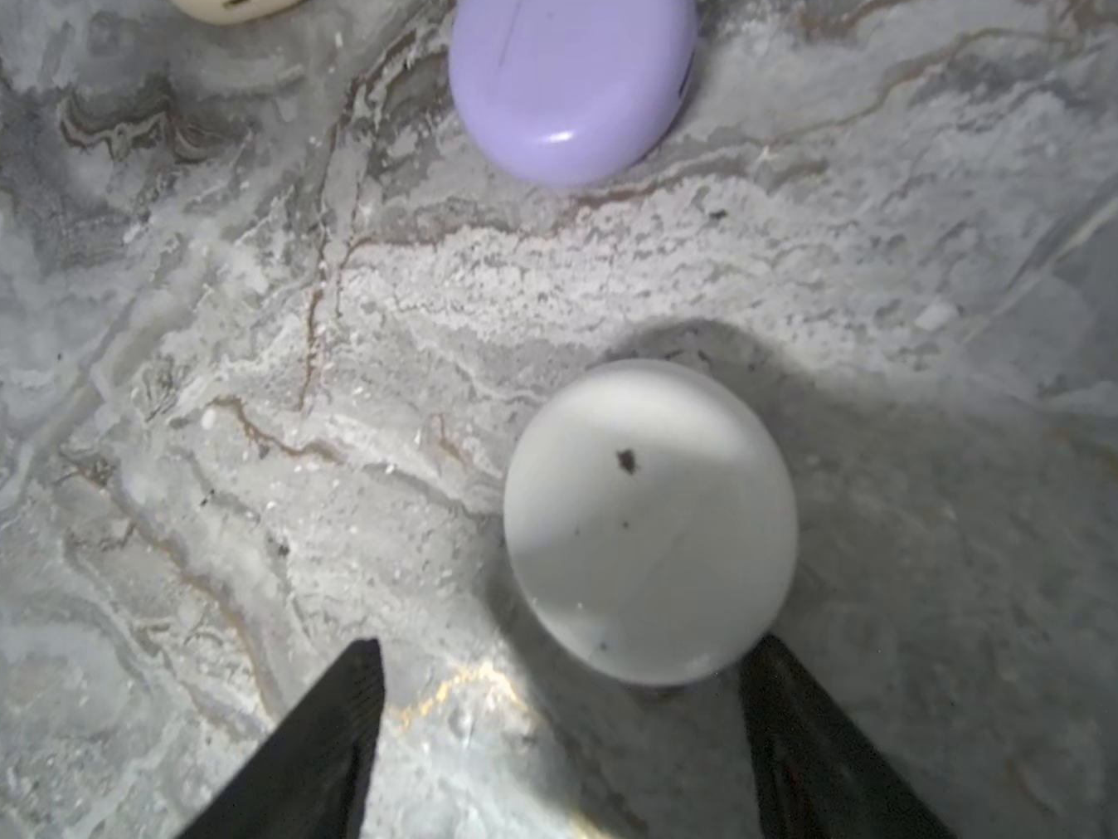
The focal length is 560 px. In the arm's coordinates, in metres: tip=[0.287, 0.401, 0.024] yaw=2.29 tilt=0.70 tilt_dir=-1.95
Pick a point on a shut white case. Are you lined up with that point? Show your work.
Shut white case: pixel (648, 515)
Spot straight below the gripper: (584, 640)
Offset right in the image ≈ 0.018 m
Offset up in the image ≈ 0.025 m
Image right, in the arm's axes = (cos(yaw), sin(yaw)) = (cos(2.29), sin(2.29)) = (-0.659, 0.752)
Image up, in the arm's axes = (-sin(yaw), cos(yaw)) = (-0.752, -0.659)
Move = offset right × image right + offset up × image up = 0.018 × (-0.659, 0.752) + 0.025 × (-0.752, -0.659) = (-0.031, -0.003) m
New position = tip + move = (0.287, 0.401) + (-0.031, -0.003) = (0.256, 0.398) m
Length of the move = √((-0.031)² + (-0.003)²) = 0.031 m
Lined up (within 0.02 m)? 0.031 ≥ 0.02, so no
